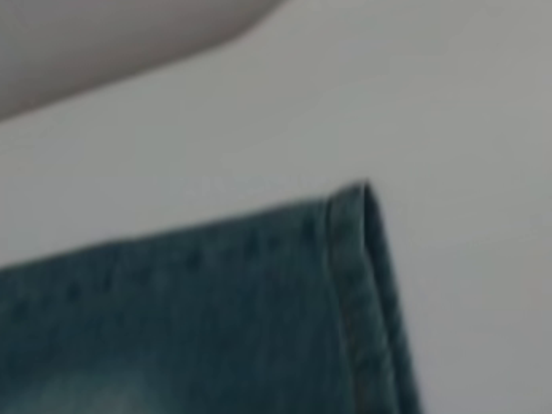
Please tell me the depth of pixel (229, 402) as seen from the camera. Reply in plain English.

Relative to the camera, pixel (229, 402) sits at a depth of 369 mm.

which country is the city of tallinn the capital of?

tallinn is the capital of estonia.

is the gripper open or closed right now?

can't tell, since no part of the gripper is visible in the photo.

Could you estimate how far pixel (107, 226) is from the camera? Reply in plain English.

Looking through the camera, pixel (107, 226) is about 449 mm away.

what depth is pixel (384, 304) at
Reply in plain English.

Looking through the camera, pixel (384, 304) is about 355 mm away.

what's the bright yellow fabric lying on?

it's blue, not yellow, and it's on a pale surface

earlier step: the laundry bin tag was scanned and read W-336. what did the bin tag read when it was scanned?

the bin tag read W-336.

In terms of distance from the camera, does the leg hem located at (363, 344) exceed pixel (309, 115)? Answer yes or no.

No

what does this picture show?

a blurry close-up of a piece of blue denim with a stitched edge, lying on a pale surface.

